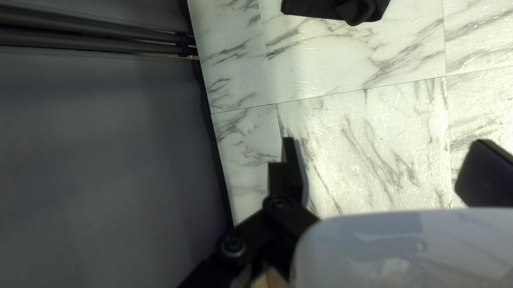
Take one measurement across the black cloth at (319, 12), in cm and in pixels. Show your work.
True size ≈ 17.8 cm
Endpoints: (283, 12), (383, 12)
Size in the image = 383 - 283 = 100 px
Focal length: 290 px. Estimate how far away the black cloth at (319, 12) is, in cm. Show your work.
Distance = focal length * true size / size in the image = 290 * 17.8 / 100 = 51.6 cm
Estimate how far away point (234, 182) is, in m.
0.685
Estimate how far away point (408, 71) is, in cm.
50.7
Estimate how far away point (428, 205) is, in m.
0.551
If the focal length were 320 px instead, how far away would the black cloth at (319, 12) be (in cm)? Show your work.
Distance = focal length * true size / size in the image = 320 * 17.8 / 100 = 57.0 cm
